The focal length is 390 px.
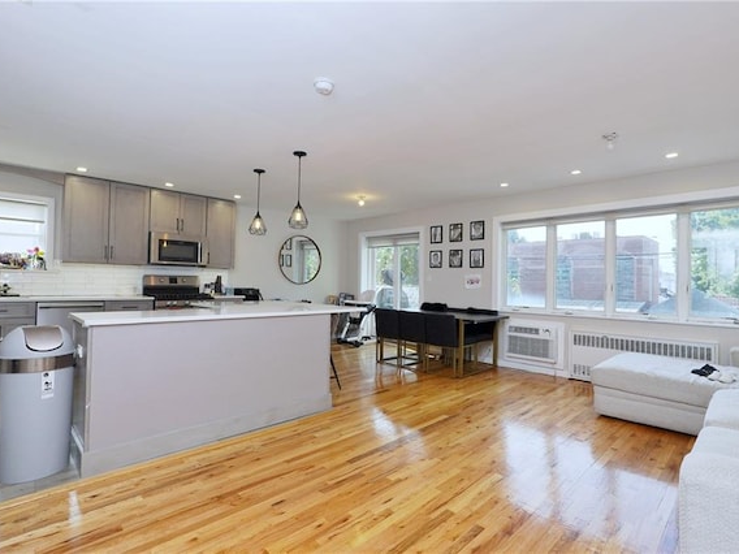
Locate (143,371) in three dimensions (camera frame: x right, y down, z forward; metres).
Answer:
(-1.51, 0.63, 2.66)

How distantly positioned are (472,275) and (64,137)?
512 centimetres

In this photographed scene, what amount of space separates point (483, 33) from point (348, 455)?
2.68 metres

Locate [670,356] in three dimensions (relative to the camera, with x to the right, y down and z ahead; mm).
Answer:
(3130, 830, 4024)

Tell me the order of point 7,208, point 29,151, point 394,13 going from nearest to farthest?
point 394,13 → point 29,151 → point 7,208

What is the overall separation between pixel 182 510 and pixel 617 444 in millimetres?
2995

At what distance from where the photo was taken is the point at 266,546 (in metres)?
1.80

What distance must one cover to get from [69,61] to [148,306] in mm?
3663

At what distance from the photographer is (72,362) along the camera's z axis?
2551 mm

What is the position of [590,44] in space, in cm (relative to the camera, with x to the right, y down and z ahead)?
(116, -122, 203)

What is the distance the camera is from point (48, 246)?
16.3 ft

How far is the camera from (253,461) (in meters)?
2.65

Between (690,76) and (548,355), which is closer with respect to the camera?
(690,76)

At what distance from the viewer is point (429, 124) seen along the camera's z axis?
10.2ft

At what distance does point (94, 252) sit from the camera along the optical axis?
5062mm

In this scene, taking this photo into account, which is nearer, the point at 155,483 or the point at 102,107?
the point at 155,483

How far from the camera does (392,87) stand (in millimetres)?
2523

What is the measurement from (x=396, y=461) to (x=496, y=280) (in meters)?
3.70

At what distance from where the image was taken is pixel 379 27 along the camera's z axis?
1.94 metres

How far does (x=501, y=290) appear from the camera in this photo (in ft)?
18.8

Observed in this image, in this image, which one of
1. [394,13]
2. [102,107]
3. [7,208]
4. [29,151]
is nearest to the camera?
[394,13]

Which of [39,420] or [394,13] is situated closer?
[394,13]

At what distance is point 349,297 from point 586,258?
445 cm
